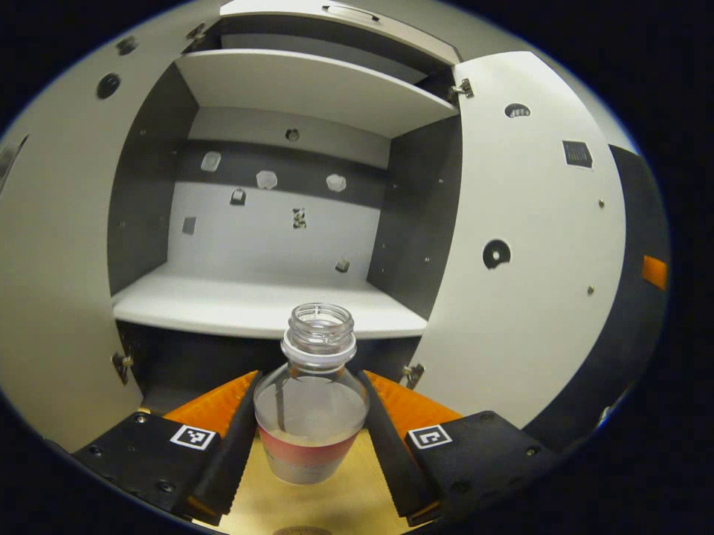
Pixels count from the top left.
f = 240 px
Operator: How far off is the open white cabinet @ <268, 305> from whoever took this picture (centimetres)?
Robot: 32.3
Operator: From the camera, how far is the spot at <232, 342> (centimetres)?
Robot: 43.0
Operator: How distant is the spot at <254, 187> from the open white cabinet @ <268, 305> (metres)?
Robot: 0.295
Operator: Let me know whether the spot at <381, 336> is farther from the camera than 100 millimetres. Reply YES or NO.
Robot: YES
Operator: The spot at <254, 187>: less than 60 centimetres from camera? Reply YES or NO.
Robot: YES
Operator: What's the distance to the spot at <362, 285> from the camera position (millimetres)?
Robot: 536
